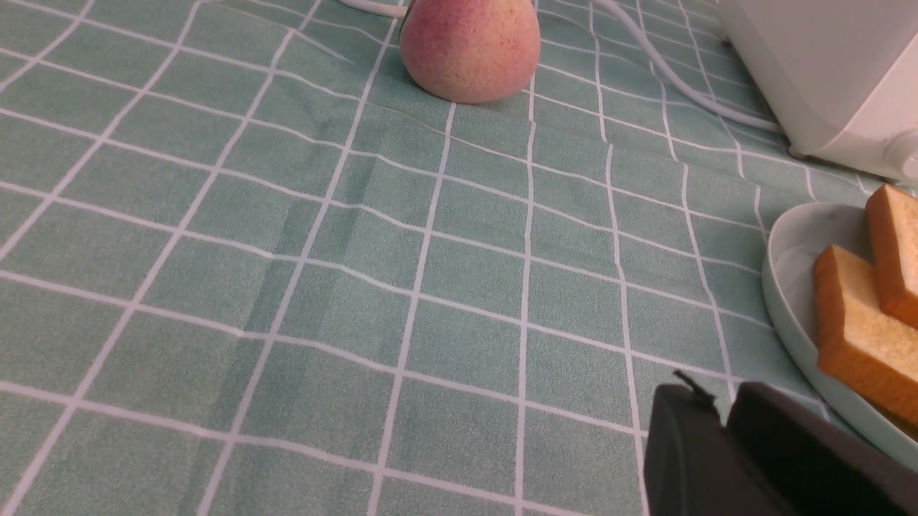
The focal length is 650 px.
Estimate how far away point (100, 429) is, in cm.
18.3
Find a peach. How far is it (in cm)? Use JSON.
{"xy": [470, 46], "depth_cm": 33.0}
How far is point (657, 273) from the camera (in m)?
0.324
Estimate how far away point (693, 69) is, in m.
0.518
